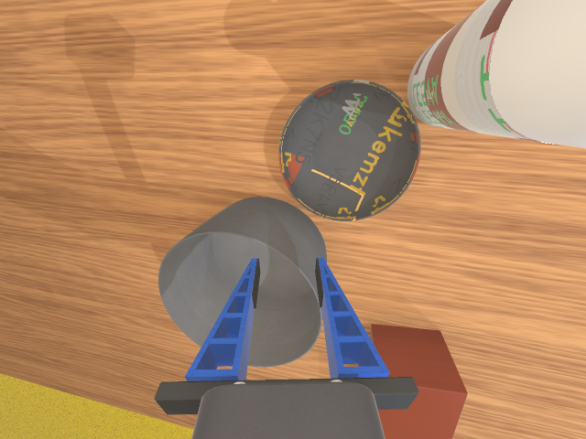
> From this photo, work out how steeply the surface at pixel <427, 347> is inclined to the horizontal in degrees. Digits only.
90
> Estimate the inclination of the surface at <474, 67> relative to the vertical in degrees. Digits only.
0
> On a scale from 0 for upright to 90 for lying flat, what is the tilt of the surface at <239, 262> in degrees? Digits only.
90
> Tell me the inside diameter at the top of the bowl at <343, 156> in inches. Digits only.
4
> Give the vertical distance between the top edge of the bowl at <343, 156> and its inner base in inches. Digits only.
1
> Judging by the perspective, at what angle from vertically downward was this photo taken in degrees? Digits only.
27
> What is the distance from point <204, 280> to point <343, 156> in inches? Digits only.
8
